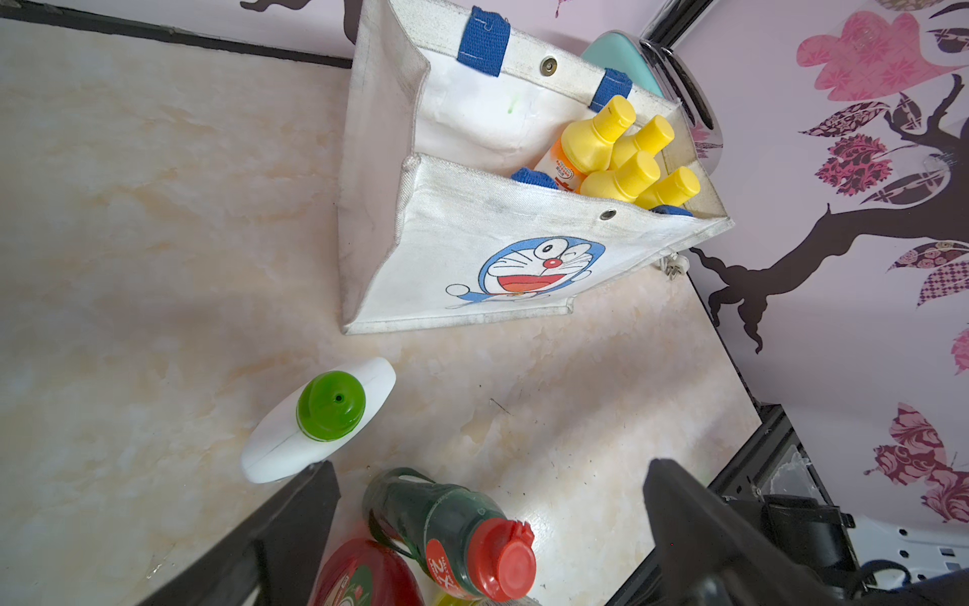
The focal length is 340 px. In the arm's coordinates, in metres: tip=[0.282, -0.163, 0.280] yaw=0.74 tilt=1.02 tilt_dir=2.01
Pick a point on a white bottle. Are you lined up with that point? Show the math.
White bottle: pixel (314, 421)
Where the gripper would land if lowered straight down: (358, 479)
Error right in the image ≈ -0.046 m
Error up in the image ≈ 0.021 m
Image right, in the arm's axes = (cos(yaw), sin(yaw)) = (cos(0.74), sin(0.74)) = (0.738, 0.674)
Image up, in the arm's axes = (-sin(yaw), cos(yaw)) = (-0.674, 0.738)
Move = error right × image right + error up × image up = -0.046 × (0.738, 0.674) + 0.021 × (-0.674, 0.738) = (-0.048, -0.016) m
Goal = tip + move = (0.282, -0.163) + (-0.048, -0.016) = (0.234, -0.179) m
Length of the move = √((-0.048)² + (-0.016)²) = 0.051 m
Lined up (within 0.02 m)? 0.051 ≥ 0.02, so no
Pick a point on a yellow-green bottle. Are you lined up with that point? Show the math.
Yellow-green bottle: pixel (654, 135)
Where the gripper would land if lowered straight down: (358, 479)
Error right in the image ≈ 0.190 m
Error up in the image ≈ 0.268 m
Image right, in the arm's axes = (cos(yaw), sin(yaw)) = (cos(0.74), sin(0.74)) = (0.738, 0.674)
Image up, in the arm's axes = (-sin(yaw), cos(yaw)) = (-0.674, 0.738)
Move = error right × image right + error up × image up = 0.190 × (0.738, 0.674) + 0.268 × (-0.674, 0.738) = (-0.040, 0.326) m
Goal = tip + move = (0.282, -0.163) + (-0.040, 0.326) = (0.242, 0.163) m
Length of the move = √((-0.040)² + 0.326²) = 0.328 m
Lined up (within 0.02 m)? 0.328 ≥ 0.02, so no
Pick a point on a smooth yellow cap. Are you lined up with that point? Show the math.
Smooth yellow cap: pixel (613, 118)
Where the gripper would land if lowered straight down: (358, 479)
Error right in the image ≈ 0.136 m
Error up in the image ≈ 0.257 m
Image right, in the arm's axes = (cos(yaw), sin(yaw)) = (cos(0.74), sin(0.74)) = (0.738, 0.674)
Image up, in the arm's axes = (-sin(yaw), cos(yaw)) = (-0.674, 0.738)
Move = error right × image right + error up × image up = 0.136 × (0.738, 0.674) + 0.257 × (-0.674, 0.738) = (-0.073, 0.281) m
Goal = tip + move = (0.282, -0.163) + (-0.073, 0.281) = (0.209, 0.118) m
Length of the move = √((-0.073)² + 0.281²) = 0.290 m
Lined up (within 0.02 m)? 0.290 ≥ 0.02, so no
